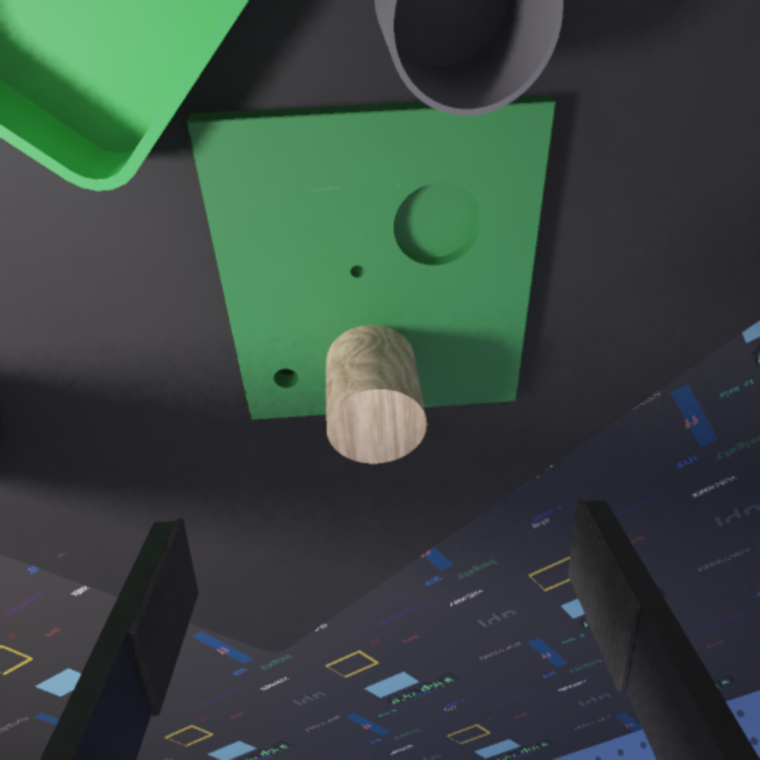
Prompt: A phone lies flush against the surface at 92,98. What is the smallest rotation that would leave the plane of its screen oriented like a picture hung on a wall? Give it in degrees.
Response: 90 deg

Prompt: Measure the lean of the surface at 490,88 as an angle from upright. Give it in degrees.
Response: 0 deg

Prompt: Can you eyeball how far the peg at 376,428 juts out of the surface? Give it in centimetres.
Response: 4.6 cm

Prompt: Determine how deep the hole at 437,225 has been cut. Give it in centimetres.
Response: 0.7 cm

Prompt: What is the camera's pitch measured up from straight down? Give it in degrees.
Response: 39 deg

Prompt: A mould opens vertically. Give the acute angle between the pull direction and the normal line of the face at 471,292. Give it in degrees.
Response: 0 deg

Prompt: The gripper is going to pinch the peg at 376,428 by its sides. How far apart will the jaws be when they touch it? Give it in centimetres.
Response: 4.1 cm

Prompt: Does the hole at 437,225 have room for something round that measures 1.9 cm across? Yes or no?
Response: Yes

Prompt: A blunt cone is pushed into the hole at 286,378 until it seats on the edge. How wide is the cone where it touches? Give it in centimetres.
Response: 1.2 cm

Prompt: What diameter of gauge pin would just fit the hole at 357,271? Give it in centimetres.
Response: 0.6 cm

